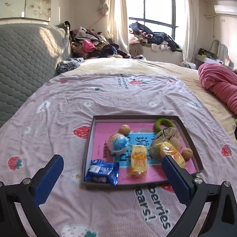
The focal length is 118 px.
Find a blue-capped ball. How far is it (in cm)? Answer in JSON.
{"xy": [118, 144], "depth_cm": 27.1}
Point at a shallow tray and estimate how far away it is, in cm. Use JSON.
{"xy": [90, 136], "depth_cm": 33.1}
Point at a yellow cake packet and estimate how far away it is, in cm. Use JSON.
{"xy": [138, 161], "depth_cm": 26.1}
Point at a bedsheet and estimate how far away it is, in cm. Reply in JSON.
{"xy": [115, 98], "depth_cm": 51.1}
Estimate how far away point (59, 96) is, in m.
0.534
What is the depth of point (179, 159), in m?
0.232
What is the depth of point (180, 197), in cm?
6.6
